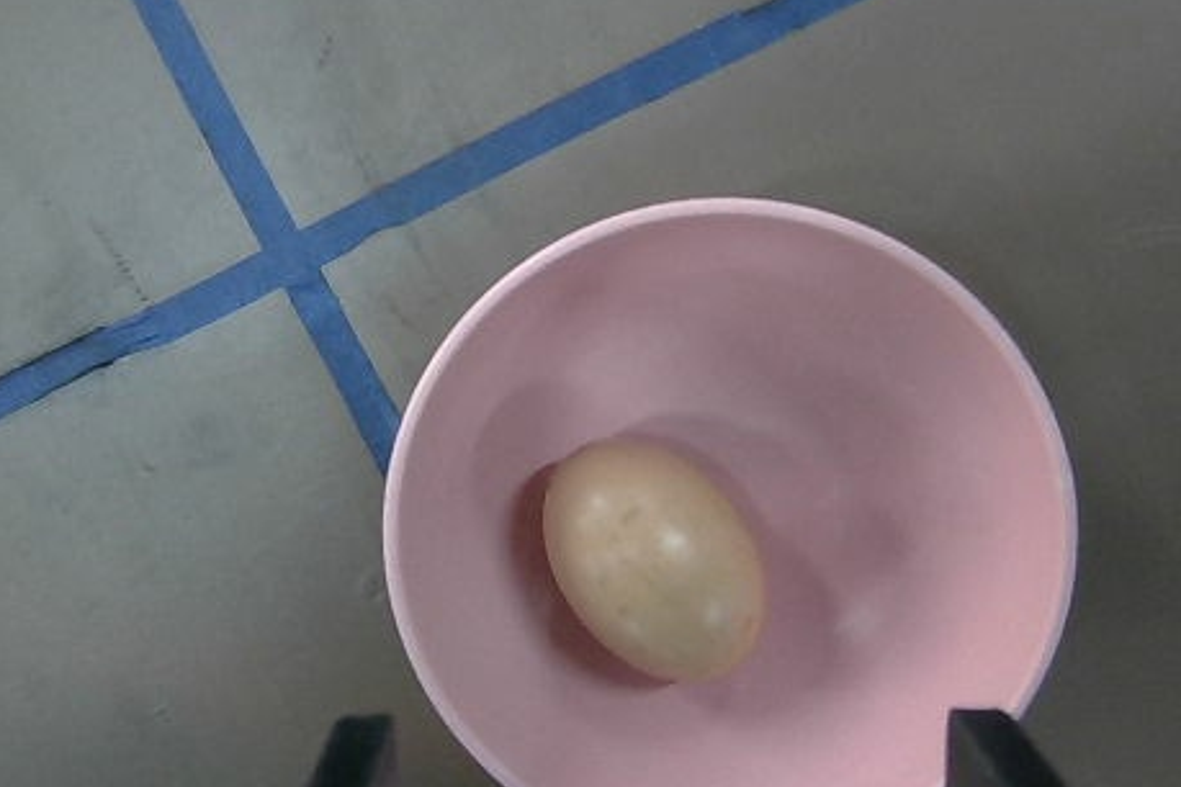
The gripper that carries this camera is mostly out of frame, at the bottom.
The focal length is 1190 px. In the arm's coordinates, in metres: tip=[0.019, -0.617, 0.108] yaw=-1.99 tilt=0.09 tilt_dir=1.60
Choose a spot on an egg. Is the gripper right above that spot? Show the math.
Egg: at (654, 559)
Where the gripper would land: (668, 557)
Error right in the picture ≈ -0.003 m
Error up in the picture ≈ 0.000 m
Picture right, in the arm's axes = (cos(yaw), sin(yaw)) = (cos(-1.99), sin(-1.99)) = (-0.407, -0.913)
Picture up, in the arm's axes = (-sin(yaw), cos(yaw)) = (0.913, -0.407)
Move = error right · picture right + error up · picture up = -0.003 · (-0.407, -0.913) + 0.000 · (0.913, -0.407) = (0.001, 0.003) m
Target = tip + move = (0.019, -0.617) + (0.001, 0.003) = (0.020, -0.614) m
Distance to move = √(0.001² + 0.003²) = 0.003 m
Lined up (within 0.02 m)? 0.003 < 0.02, so yes
